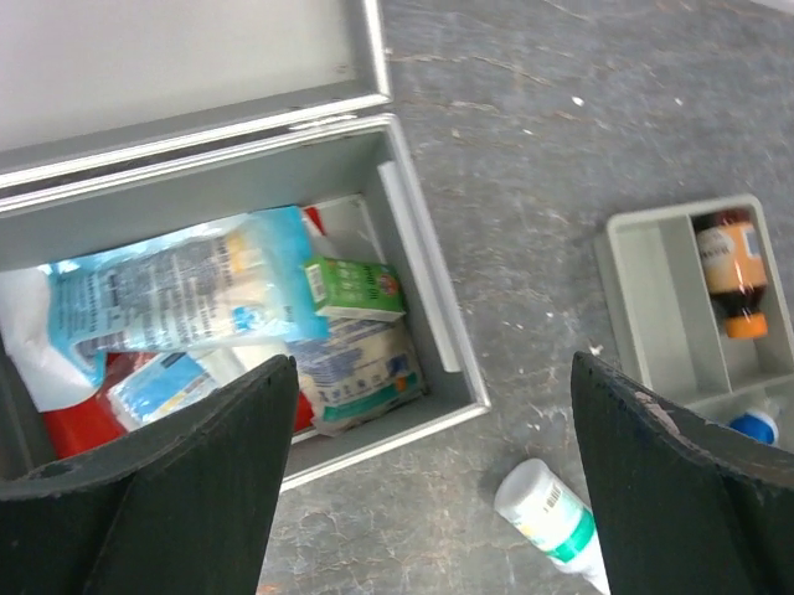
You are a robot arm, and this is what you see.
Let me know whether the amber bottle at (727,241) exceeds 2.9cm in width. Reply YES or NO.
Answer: YES
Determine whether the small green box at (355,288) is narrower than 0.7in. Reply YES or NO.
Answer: NO
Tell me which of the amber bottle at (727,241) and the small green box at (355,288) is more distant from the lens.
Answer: The amber bottle is further.
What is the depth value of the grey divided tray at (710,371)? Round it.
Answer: Close to 43cm.
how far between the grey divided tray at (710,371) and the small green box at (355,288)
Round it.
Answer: The distance is about 29cm.
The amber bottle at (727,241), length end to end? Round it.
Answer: I'd guess 10cm.
